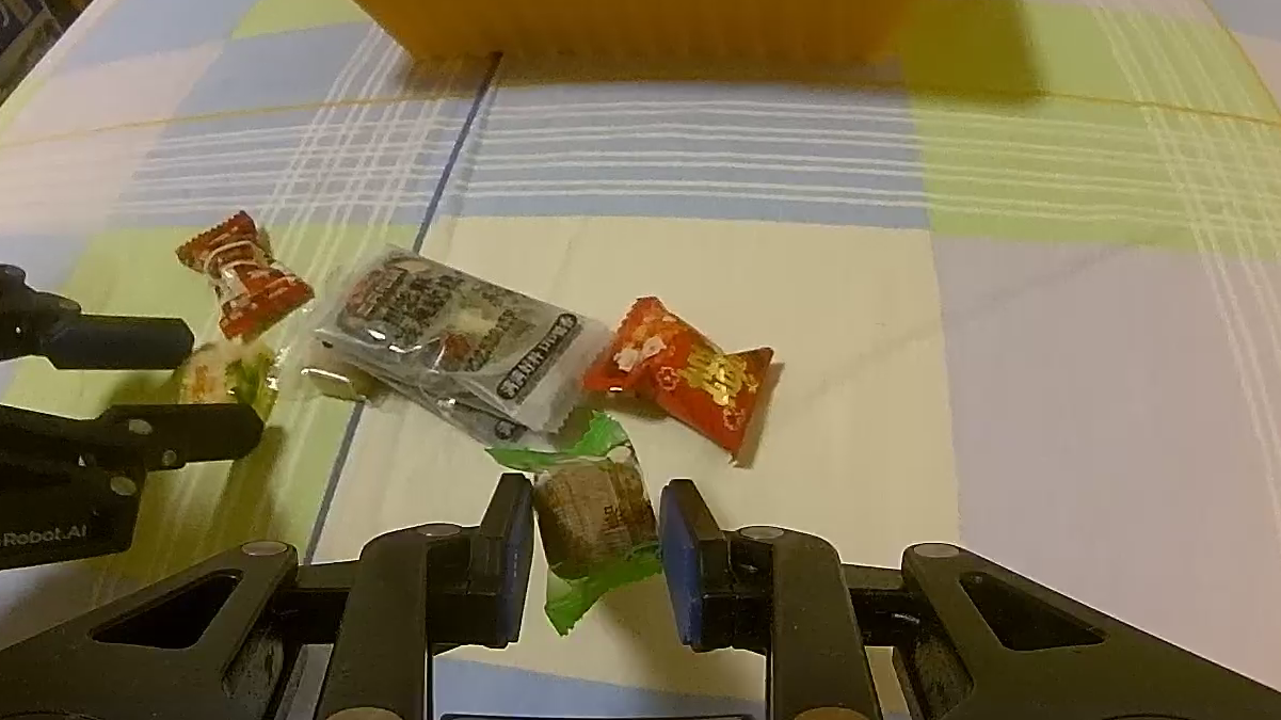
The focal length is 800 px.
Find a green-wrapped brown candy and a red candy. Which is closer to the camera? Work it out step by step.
Green-wrapped brown candy: at (596, 513), depth: about 13.4 cm
Red candy: at (679, 374), depth: about 19.9 cm
Depths: 13.4 < 19.9
Closer: green-wrapped brown candy
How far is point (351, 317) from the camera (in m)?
0.22
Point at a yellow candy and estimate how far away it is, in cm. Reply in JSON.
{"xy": [221, 374], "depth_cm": 24.0}
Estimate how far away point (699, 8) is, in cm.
27.9
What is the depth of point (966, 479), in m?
0.18
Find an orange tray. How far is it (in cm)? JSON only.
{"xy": [653, 17], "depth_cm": 29.1}
